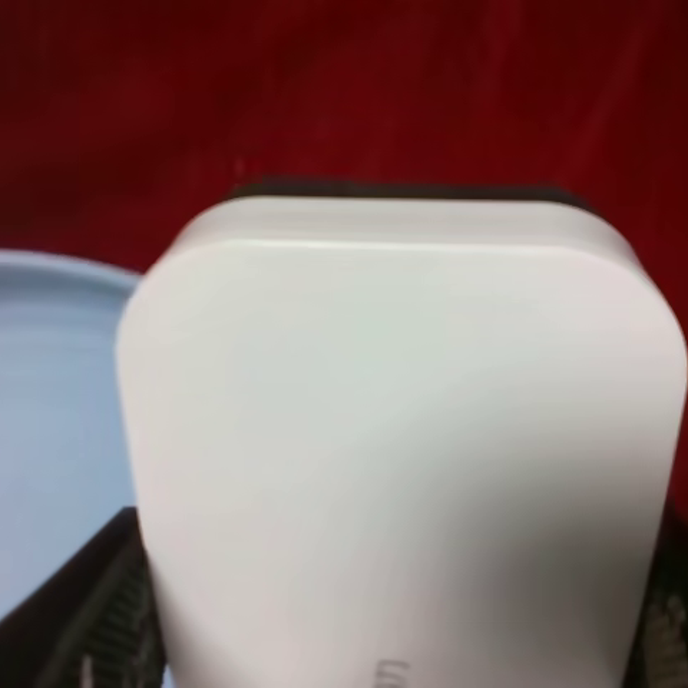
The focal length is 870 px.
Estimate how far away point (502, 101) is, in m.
0.216
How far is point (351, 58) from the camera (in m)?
0.213
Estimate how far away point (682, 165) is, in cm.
22.0
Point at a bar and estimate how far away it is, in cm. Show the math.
Location: (397, 443)
Endpoints: (128, 440), (677, 440)
Apparent size = 677 - 128 = 549 px
Physical size: about 6.0 cm
Distance from the camera = focal length * physical size / apparent size = 870 * 6.0 / 549 = 9.5 cm
